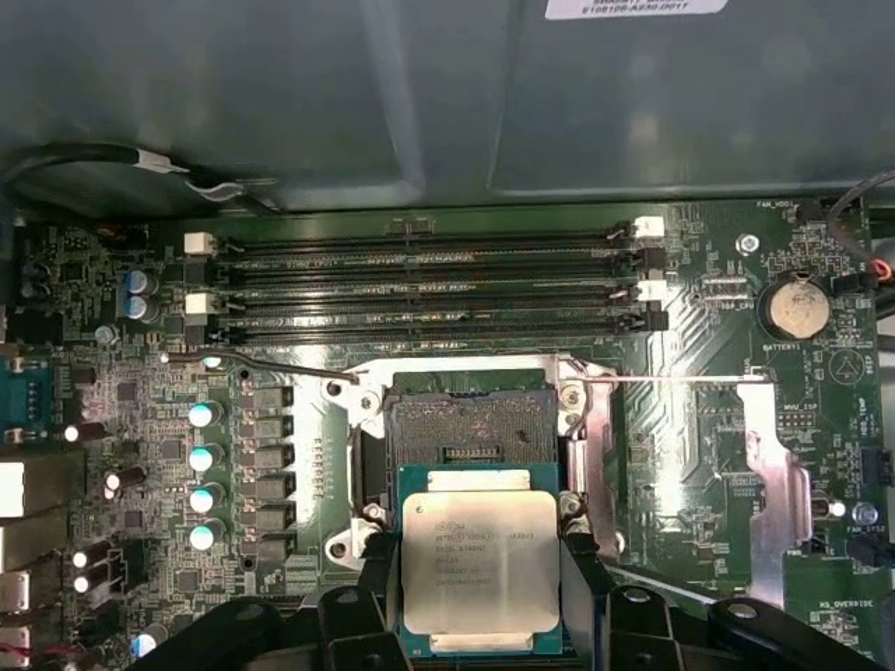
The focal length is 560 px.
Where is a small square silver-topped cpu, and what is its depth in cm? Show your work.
Pixel: (480, 551)
Endpoints: (480, 491), (480, 633)
Size in pixels = 633 - 491 = 142 px
True size: about 3.9 cm
Depth = focal length * true size / size in pixels = 560 * 3.9 / 142 = 15.4 cm
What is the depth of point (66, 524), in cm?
19.2
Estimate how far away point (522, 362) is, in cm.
19.2
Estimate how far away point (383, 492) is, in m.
0.189
